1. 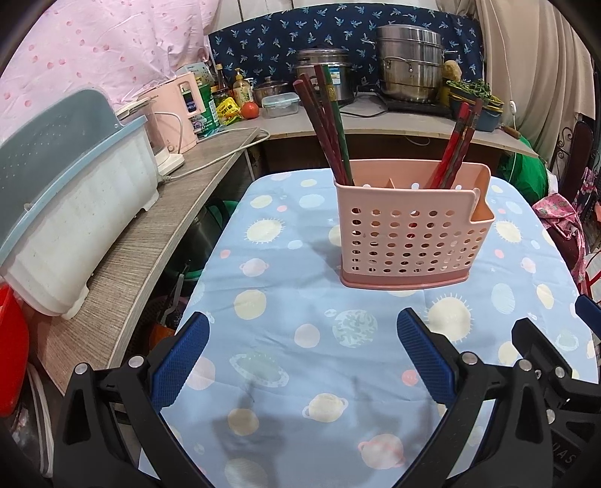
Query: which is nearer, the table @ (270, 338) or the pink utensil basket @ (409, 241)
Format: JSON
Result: {"estimate": "pink utensil basket"}
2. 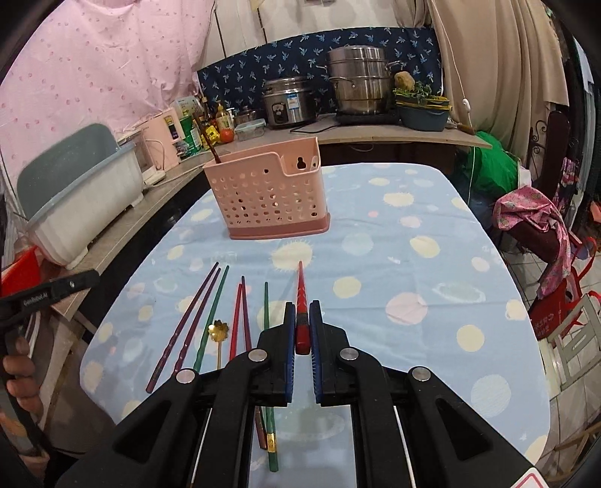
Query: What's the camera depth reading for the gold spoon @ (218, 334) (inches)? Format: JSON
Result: {"estimate_in": 10.2}
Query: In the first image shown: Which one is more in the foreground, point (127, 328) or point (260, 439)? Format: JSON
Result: {"estimate": "point (260, 439)"}
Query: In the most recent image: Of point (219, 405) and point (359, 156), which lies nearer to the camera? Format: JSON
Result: {"estimate": "point (219, 405)"}
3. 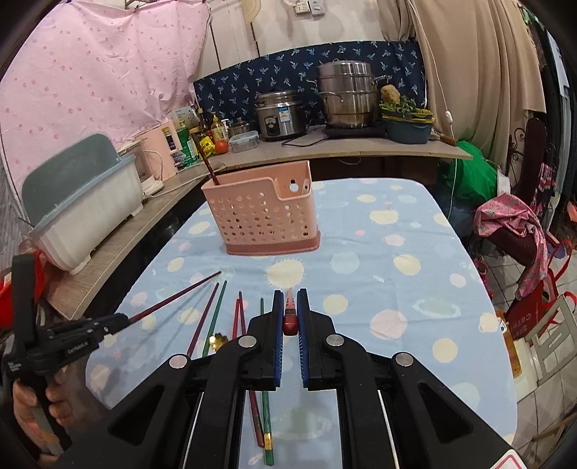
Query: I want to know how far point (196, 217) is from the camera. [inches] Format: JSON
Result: {"estimate_in": 24.4}
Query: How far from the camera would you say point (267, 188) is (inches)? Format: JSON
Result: {"estimate_in": 13.2}
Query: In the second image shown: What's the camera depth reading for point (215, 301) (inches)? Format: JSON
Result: {"estimate_in": 12.1}
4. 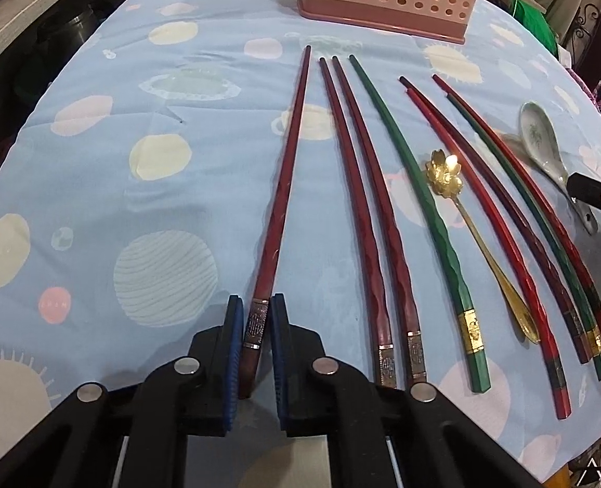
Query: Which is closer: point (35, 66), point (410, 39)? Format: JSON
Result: {"estimate": "point (410, 39)"}
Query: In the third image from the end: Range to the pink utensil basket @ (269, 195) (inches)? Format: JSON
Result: {"estimate_in": 13.7}
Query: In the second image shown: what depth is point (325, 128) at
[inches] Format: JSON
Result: {"estimate_in": 35.3}
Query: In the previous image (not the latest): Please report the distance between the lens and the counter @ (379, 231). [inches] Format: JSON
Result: {"estimate_in": 15.8}
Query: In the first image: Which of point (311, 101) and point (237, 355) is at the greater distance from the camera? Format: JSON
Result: {"estimate": "point (237, 355)"}
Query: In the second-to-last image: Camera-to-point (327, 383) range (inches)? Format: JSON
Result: {"estimate_in": 2.4}
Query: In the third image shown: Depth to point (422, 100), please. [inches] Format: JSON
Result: {"estimate_in": 34.5}
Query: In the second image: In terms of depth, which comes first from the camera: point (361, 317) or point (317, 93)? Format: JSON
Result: {"estimate": "point (361, 317)"}
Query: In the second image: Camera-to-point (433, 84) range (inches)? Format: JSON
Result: {"estimate_in": 32.5}
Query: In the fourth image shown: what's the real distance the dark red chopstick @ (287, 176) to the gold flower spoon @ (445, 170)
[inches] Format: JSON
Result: {"estimate_in": 3.6}
